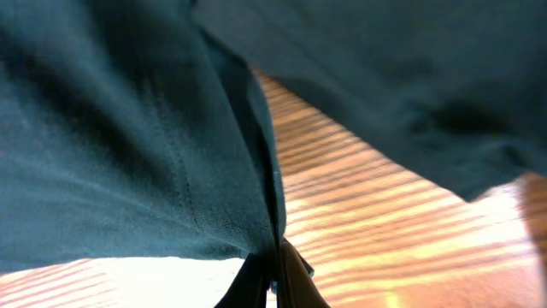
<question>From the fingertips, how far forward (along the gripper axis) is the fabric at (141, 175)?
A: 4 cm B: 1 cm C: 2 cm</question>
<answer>A</answer>
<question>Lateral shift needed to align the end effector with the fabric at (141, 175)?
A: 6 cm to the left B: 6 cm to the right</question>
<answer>A</answer>
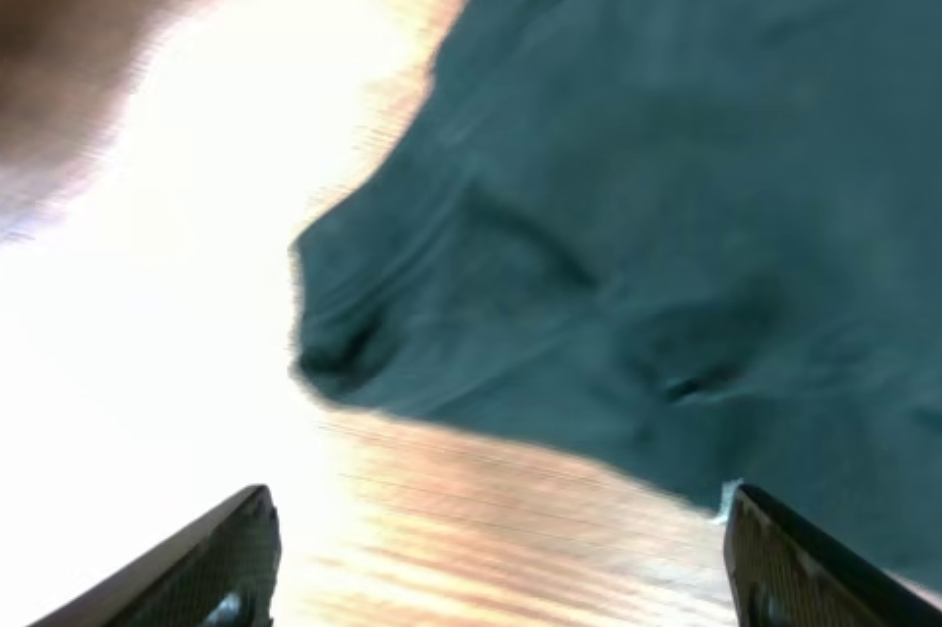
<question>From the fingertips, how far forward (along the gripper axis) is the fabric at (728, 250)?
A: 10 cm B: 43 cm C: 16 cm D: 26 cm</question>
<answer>A</answer>
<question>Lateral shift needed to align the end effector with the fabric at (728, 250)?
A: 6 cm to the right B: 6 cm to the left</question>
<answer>A</answer>
